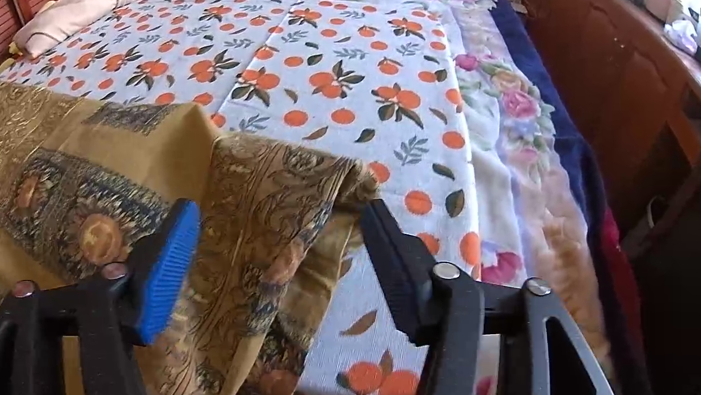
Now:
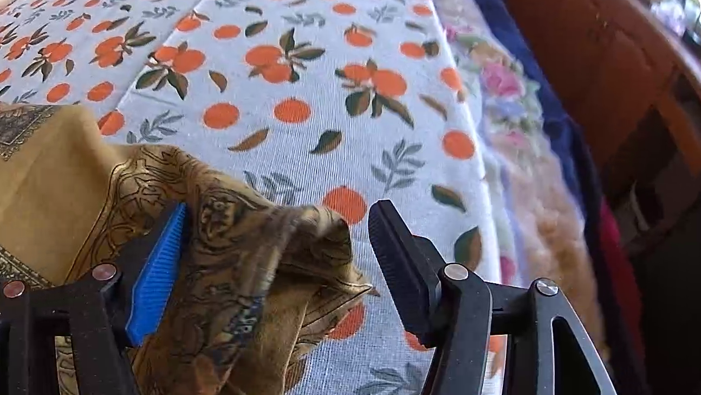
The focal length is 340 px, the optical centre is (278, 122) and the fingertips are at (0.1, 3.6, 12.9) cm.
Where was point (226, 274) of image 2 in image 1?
[313, 189]
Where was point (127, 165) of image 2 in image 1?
[240, 141]
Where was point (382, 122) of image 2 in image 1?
[402, 124]
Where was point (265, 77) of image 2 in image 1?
[323, 94]
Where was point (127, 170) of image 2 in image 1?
[241, 143]
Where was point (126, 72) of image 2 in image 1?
[221, 87]
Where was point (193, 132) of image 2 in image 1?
[277, 127]
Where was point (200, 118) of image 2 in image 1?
[281, 119]
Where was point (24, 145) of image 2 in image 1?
[159, 125]
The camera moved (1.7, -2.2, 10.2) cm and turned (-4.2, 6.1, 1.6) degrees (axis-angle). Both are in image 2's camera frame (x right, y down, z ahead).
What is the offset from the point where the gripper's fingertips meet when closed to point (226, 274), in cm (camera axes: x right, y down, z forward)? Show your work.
Match in image 1: (313, 189)
Lens distortion: too large to triangulate
Depth by eye ≈ 9.8 cm
Right of the camera ≈ -1.6 cm
Down from the camera ≈ 4.8 cm
From the fingertips = (right, down, depth) − fingertips = (-1.6, 4.8, 9.8) − (0.1, 3.6, 12.9) = (-1.7, 1.2, -3.1) cm
Between the fingers? maybe
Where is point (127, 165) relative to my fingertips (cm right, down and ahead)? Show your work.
Match in image 1: (240, 141)
Lens distortion: too large to triangulate
Depth by eye ≈ 14.6 cm
Right of the camera ≈ -7.0 cm
Down from the camera ≈ 2.0 cm
From the fingertips = (right, down, depth) − fingertips = (-7.0, 2.0, 14.6) − (0.1, 3.6, 12.9) = (-7.1, -1.6, 1.7) cm
Between the fingers? no
